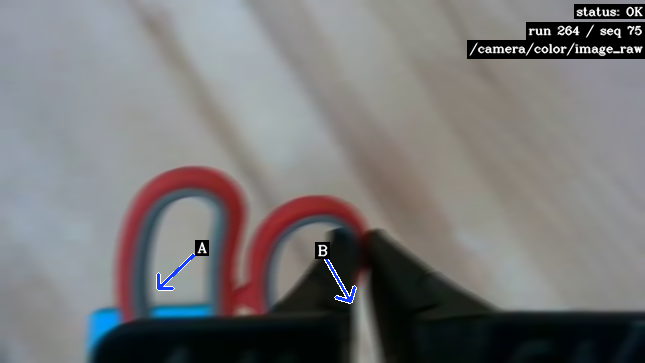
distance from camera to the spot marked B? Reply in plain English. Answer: The camera sees the spot marked B at a depth of 6.2 cm.
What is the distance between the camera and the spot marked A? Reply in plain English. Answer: The spot marked A has a depth from the camera of 18.0 cm.
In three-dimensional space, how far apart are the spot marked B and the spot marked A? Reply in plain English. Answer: Between the spot marked B and the spot marked A, the distance is 15.7 cm.
